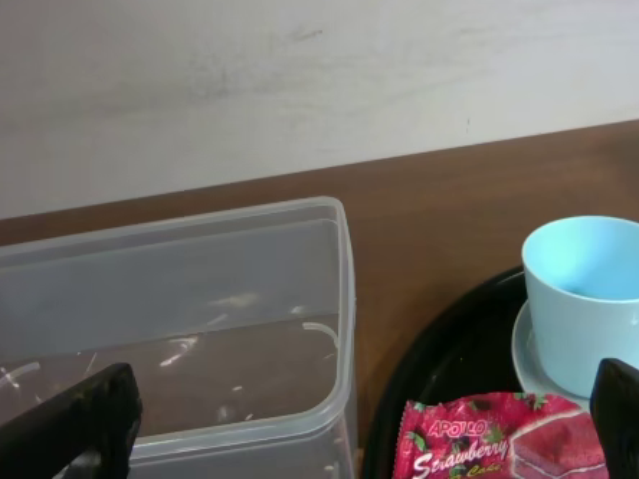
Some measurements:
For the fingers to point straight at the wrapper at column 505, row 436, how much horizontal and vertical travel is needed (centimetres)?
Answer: right by 6.9 and down by 12.7
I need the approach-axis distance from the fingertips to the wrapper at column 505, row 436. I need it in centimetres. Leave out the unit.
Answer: 9.1
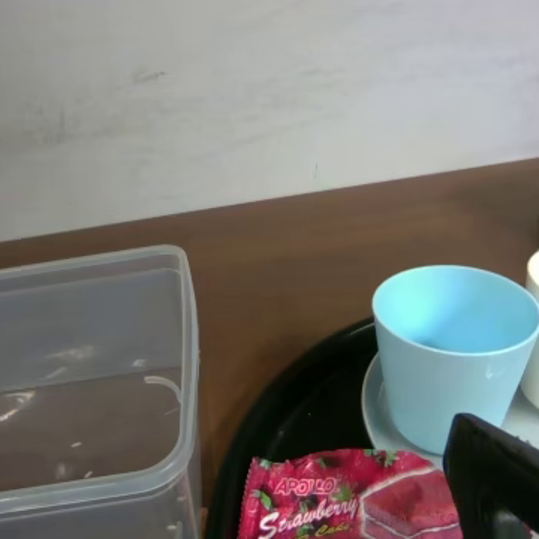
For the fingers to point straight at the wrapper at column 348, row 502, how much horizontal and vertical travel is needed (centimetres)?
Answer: right by 6.5 and down by 13.0
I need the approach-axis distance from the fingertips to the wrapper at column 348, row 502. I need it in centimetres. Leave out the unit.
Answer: 8.9
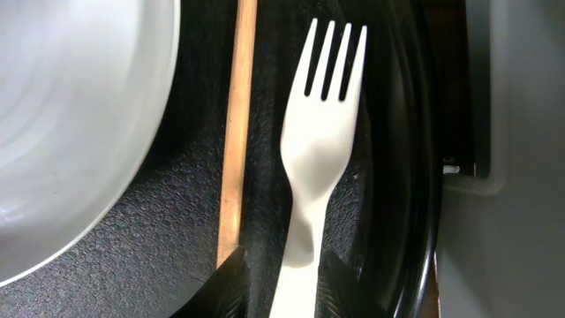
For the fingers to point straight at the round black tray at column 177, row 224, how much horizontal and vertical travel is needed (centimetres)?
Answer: left by 4.0 and up by 0.1
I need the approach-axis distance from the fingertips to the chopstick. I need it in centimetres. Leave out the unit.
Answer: 2.4
